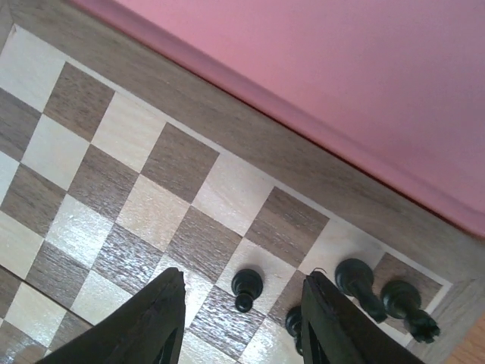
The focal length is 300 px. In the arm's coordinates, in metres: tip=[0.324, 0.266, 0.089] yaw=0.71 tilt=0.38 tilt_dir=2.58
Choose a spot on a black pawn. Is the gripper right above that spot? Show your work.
Black pawn: at (246, 284)
Where the gripper would land: (258, 241)
Gap right in the picture: about -0.005 m
Gap up in the picture: about -0.018 m
Picture right, in the arm's axes = (cos(yaw), sin(yaw)) = (cos(0.71), sin(0.71)) = (0.758, 0.652)
Picture up, in the arm's axes = (-sin(yaw), cos(yaw)) = (-0.652, 0.758)
Move = gap right * picture right + gap up * picture up = -0.005 * (0.758, 0.652) + (-0.018) * (-0.652, 0.758) = (0.008, -0.017) m
Target = tip + move = (0.324, 0.266) + (0.008, -0.017) = (0.332, 0.249) m
Length of the move = sqrt(0.008^2 + (-0.017)^2) = 0.019 m
Lined up (within 0.02 m)? 0.019 < 0.02, so yes
